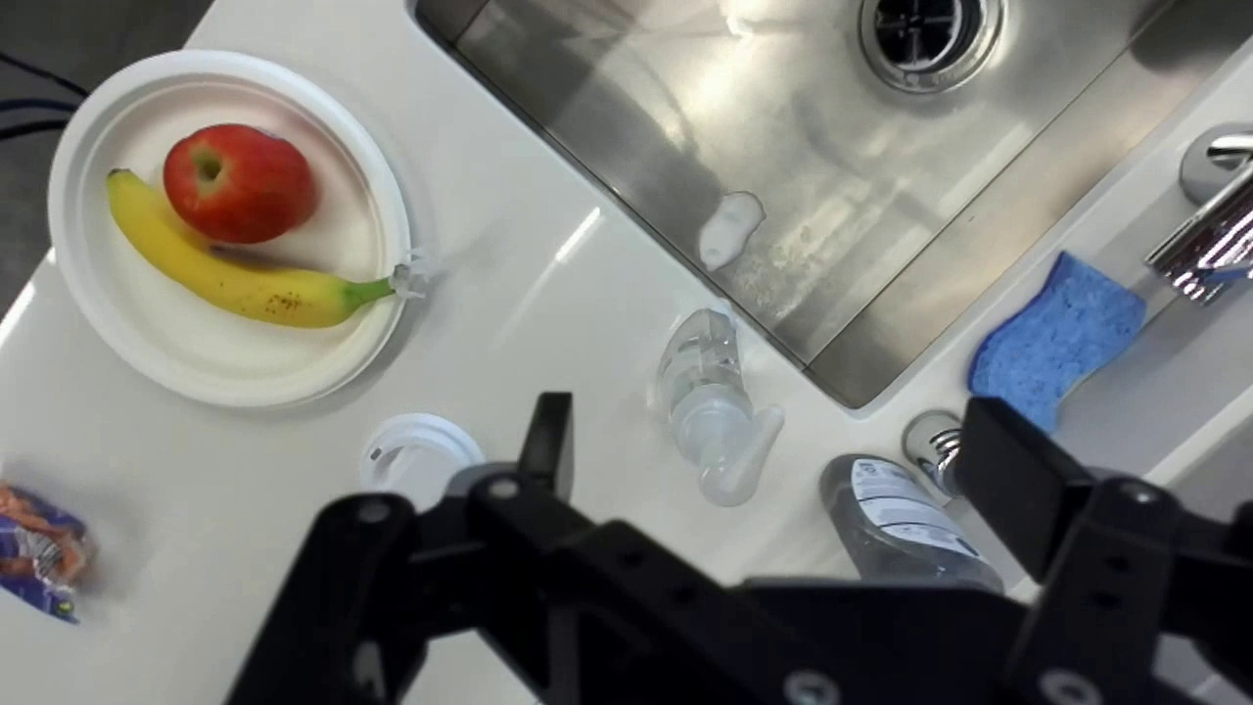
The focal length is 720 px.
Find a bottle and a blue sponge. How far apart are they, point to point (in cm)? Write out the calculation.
Bottle: at (906, 544), depth ~ 39.4 cm
Blue sponge: at (1072, 329), depth ~ 47.3 cm
Offset across the image ~ 18.5 cm
Depth offset = 47.3 - 39.4 = 7.9 cm
Total distance = sqrt(offset across the image**2 + depth offset**2) = sqrt(18.5**2 + 7.9**2) = 20.1 cm
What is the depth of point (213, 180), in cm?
39.9
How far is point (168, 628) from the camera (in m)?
0.561
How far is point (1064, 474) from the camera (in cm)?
12.6
